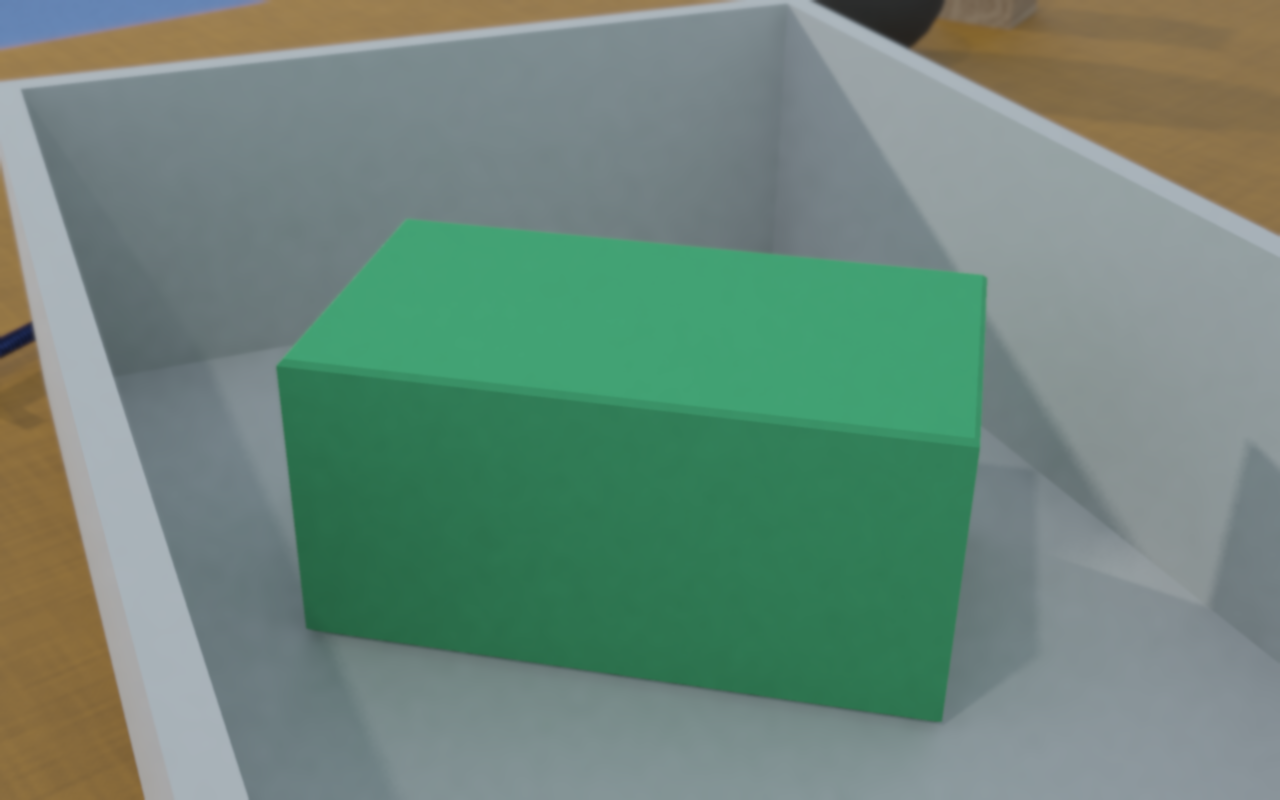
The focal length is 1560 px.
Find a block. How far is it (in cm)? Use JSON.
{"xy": [643, 461], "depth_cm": 25.5}
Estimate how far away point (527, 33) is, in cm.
37.6
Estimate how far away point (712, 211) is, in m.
0.422
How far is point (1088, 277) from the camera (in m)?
0.313
